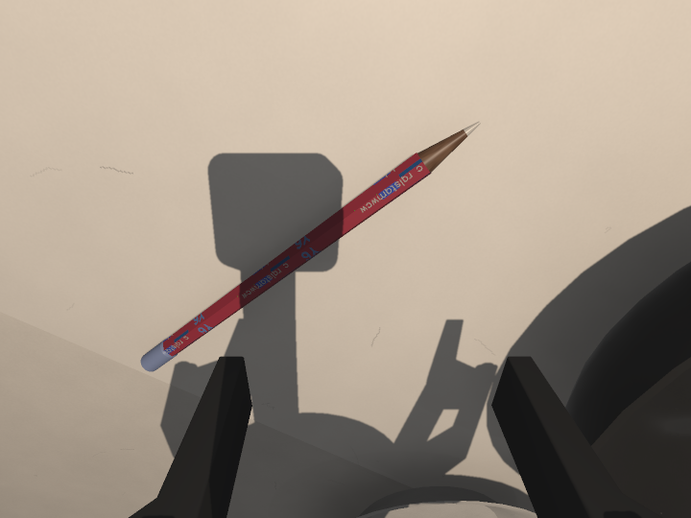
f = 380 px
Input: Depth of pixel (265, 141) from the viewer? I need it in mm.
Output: 105 millimetres
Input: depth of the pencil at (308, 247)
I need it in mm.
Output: 116 millimetres
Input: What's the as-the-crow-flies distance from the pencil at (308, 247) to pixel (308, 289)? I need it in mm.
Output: 23 millimetres
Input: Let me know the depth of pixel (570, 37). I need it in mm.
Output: 92 millimetres
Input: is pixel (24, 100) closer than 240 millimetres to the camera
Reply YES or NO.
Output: YES
